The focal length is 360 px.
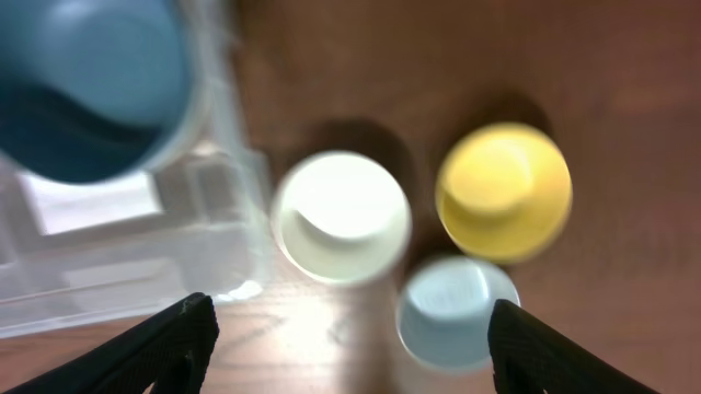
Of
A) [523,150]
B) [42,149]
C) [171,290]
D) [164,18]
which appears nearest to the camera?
[42,149]

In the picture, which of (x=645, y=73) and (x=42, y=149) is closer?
(x=42, y=149)

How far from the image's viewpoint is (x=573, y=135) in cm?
33.9

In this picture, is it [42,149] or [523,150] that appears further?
[523,150]

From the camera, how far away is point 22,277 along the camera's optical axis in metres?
0.380

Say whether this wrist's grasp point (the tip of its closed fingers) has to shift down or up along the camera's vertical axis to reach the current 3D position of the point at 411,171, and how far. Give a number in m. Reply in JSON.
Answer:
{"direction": "up", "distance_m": 0.059}

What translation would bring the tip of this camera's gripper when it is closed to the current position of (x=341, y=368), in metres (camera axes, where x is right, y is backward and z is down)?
(-0.007, -0.310, 0.163)

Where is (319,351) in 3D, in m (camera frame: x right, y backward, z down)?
(-0.032, -0.400, 0.177)

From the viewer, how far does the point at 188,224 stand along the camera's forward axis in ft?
1.194

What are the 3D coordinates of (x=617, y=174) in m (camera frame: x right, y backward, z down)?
(0.266, -0.347, -0.021)

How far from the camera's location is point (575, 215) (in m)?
0.358

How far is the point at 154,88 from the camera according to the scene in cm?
32.5

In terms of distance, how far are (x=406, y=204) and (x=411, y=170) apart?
0.113 feet

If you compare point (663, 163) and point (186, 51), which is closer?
point (186, 51)

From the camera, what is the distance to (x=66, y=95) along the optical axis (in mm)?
301

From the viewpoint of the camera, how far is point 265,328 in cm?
39.4

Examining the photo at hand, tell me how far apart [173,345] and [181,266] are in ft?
1.087

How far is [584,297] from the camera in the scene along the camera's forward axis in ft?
1.246

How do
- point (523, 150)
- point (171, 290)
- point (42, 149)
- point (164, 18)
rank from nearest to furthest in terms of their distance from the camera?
point (42, 149), point (164, 18), point (523, 150), point (171, 290)

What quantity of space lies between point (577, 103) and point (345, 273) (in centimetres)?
27.8

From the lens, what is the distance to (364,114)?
0.337 m

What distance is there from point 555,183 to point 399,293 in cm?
18.9

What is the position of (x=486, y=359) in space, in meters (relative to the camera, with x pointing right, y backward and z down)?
(0.139, -0.352, 0.164)

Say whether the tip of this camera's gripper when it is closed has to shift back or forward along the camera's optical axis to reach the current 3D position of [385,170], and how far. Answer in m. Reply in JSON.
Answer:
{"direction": "forward", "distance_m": 0.251}

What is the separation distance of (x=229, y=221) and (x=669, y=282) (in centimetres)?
46.9

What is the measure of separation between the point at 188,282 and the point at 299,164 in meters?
0.178

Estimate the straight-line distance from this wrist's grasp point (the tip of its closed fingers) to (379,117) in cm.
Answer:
26.8
